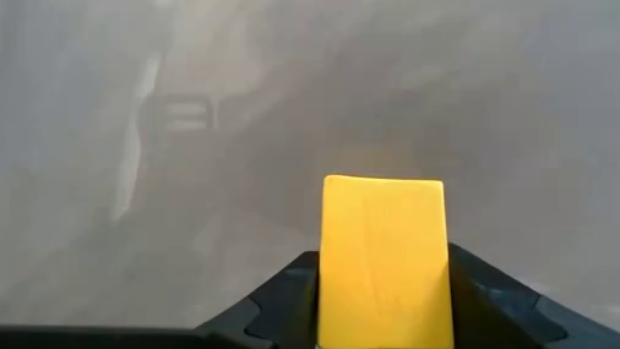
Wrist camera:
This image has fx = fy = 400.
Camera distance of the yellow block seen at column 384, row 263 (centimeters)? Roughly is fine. 9 cm, roughly.
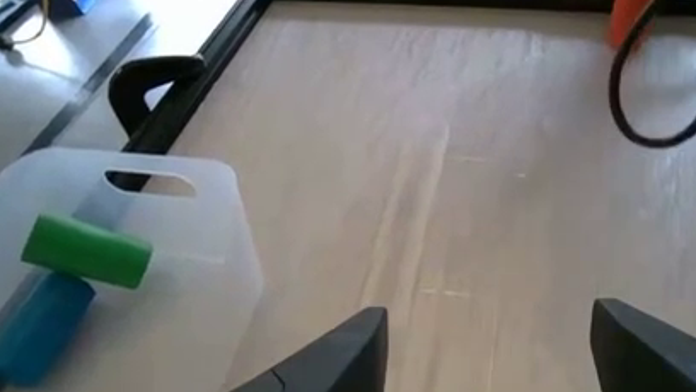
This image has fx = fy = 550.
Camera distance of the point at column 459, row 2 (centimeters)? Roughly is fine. 53 cm, roughly.
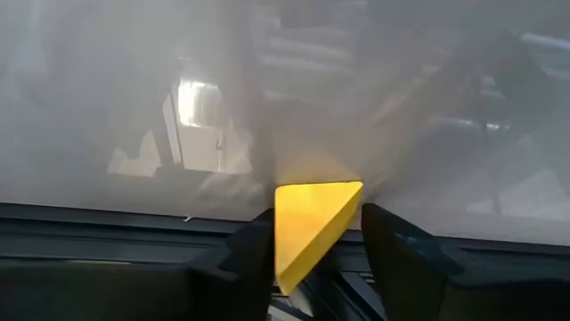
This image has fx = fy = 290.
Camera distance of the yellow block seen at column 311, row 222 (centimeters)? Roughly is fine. 8 cm, roughly.
